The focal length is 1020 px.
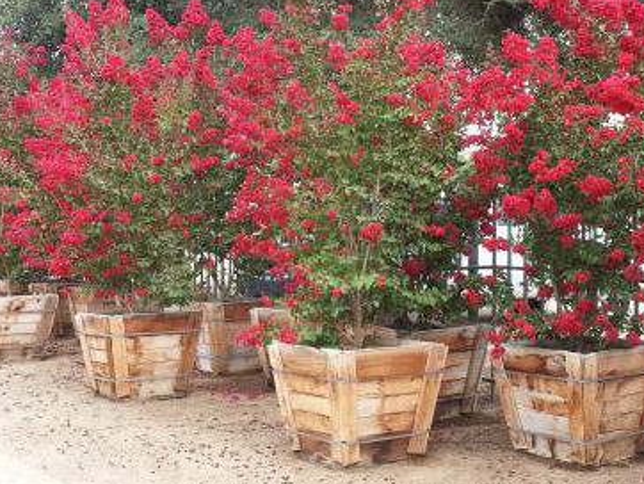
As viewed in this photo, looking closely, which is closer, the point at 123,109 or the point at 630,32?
the point at 630,32

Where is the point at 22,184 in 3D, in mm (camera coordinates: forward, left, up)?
(9415, 2677, 526)

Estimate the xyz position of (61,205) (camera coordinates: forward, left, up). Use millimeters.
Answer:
(7794, 1930, 277)

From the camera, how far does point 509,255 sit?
20.2ft

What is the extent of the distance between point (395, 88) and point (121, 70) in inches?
97.8

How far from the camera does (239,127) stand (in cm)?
629

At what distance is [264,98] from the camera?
240 inches

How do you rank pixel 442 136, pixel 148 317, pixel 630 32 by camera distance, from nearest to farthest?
pixel 630 32 → pixel 442 136 → pixel 148 317

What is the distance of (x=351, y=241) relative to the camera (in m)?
5.61

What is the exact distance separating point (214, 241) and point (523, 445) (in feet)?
10.8

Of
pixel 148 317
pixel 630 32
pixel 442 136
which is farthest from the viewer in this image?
pixel 148 317

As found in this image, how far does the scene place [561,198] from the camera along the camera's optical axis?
16.9 ft

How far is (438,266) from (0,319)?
4667 millimetres

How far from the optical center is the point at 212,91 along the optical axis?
7625mm

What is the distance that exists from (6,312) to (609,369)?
595cm

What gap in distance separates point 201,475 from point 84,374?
3285 mm

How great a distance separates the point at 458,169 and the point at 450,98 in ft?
1.34

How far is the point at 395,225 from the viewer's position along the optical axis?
19.0 ft

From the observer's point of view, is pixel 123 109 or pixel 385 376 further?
pixel 123 109

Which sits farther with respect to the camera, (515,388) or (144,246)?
(144,246)

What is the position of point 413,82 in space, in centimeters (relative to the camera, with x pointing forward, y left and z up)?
(554, -50, 87)

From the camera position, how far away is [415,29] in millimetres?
5677

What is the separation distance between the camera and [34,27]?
16.8m
